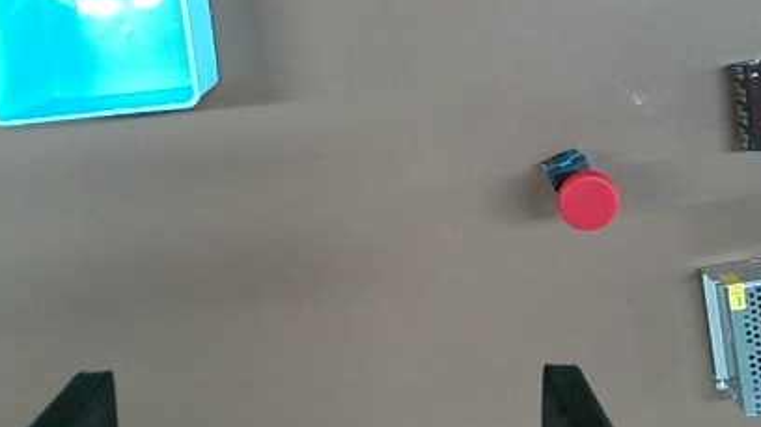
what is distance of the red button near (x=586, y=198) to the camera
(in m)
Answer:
0.456
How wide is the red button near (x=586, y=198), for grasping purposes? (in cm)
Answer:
3.9
